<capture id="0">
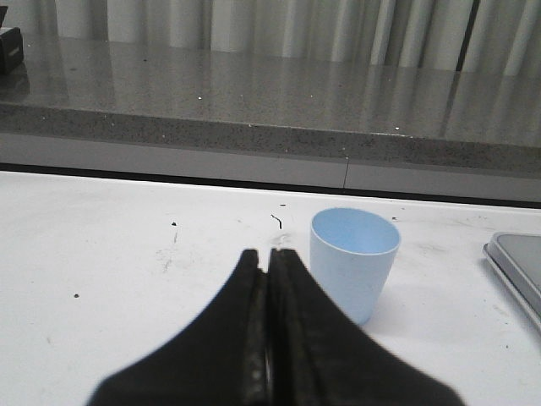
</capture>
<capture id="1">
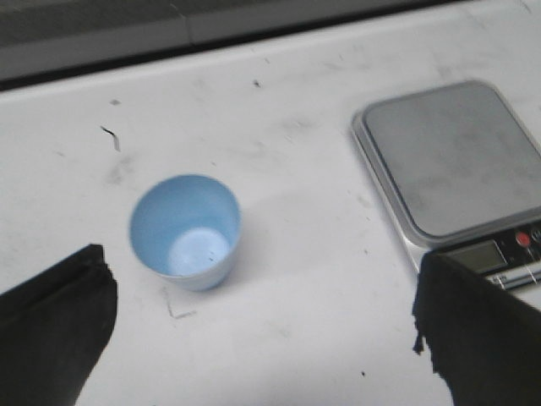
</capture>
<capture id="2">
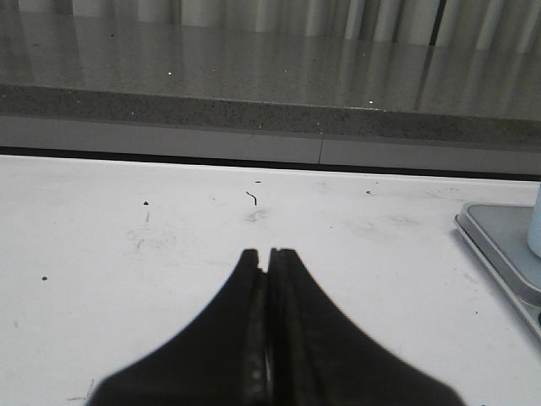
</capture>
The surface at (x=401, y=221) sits 19.2 in from the camera.
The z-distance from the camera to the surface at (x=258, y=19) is 41.9 in.
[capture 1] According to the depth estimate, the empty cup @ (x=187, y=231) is 14.0 in from the camera.
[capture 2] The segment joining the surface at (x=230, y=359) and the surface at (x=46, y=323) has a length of 12.2 in.
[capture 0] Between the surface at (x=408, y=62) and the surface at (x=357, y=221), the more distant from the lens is the surface at (x=408, y=62).
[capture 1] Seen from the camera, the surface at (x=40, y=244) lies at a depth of 13.9 in.
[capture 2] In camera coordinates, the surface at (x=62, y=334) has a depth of 12.1 in.
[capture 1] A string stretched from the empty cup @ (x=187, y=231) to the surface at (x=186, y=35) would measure 8.5 in.
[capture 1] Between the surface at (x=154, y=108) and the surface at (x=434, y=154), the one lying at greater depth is the surface at (x=154, y=108).
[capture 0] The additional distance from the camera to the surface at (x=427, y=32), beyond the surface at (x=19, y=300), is 29.1 in.
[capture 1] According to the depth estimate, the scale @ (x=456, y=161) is 14.1 in from the camera.
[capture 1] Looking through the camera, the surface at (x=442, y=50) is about 18.5 in away.
